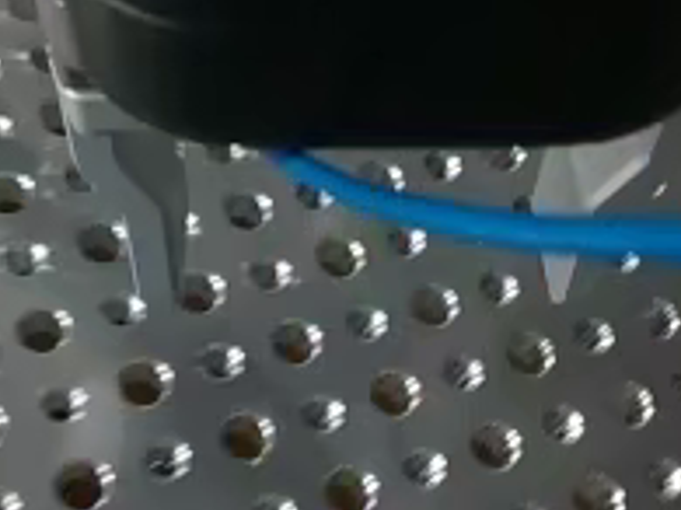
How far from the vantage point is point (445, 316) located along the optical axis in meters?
0.204

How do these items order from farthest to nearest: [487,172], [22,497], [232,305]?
[487,172] → [232,305] → [22,497]

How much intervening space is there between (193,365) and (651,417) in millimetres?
85

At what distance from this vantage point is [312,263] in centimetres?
20.1

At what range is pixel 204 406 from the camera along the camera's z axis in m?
0.183

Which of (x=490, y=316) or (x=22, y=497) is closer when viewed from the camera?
(x=22, y=497)

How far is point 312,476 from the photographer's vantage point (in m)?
0.182

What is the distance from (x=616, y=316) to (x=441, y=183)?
42 mm

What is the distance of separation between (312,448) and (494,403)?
0.035m

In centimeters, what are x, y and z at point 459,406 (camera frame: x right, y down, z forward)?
(2.1, 2.8, 19.4)

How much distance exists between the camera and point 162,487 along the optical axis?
175 millimetres

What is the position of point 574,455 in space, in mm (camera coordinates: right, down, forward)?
(42, 36, 194)

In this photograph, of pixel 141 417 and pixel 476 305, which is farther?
pixel 476 305

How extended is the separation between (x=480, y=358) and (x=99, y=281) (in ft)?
0.235

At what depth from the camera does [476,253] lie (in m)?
0.209

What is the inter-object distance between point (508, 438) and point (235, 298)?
55 millimetres

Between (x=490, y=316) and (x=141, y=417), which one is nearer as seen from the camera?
(x=141, y=417)

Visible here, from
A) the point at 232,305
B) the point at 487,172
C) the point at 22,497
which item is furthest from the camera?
the point at 487,172

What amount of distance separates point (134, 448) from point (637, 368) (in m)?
0.095

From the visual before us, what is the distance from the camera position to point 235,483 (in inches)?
7.03

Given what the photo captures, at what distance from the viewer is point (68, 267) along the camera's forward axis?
0.190m

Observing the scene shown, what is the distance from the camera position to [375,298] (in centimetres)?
20.0

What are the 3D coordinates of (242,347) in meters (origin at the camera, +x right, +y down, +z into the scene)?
(-0.018, 0.017, 0.190)
